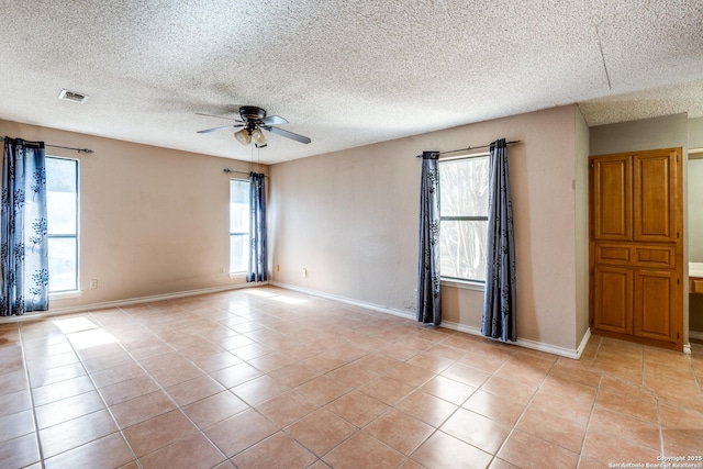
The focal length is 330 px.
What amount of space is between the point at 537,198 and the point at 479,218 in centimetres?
72

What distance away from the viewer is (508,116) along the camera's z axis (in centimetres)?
363

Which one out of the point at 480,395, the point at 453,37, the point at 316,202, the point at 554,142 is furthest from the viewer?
the point at 316,202

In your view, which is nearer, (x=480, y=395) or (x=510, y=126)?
(x=480, y=395)

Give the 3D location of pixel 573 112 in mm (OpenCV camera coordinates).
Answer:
(2181, -1196, 3223)

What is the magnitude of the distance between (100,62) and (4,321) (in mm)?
3764

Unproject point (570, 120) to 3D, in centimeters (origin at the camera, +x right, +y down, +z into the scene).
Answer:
(216, -112, 323)

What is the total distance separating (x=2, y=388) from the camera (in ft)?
8.39

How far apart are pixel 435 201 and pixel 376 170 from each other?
1185 mm

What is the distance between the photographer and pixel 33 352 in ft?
10.7

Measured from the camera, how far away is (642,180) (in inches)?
142

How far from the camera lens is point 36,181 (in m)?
4.25

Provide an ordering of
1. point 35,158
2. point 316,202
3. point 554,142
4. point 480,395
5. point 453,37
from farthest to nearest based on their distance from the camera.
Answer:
1. point 316,202
2. point 35,158
3. point 554,142
4. point 480,395
5. point 453,37

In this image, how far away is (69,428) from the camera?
6.82 ft

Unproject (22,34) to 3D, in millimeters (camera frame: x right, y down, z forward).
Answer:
(-2141, -1301, 2139)

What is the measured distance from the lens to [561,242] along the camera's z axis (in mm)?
3299

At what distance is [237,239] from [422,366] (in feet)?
15.5

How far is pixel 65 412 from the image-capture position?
2.26m

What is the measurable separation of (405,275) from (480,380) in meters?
1.99

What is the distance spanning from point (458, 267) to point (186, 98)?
363 centimetres

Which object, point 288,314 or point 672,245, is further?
point 288,314

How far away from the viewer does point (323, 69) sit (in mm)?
2615

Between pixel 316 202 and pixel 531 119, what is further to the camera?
pixel 316 202
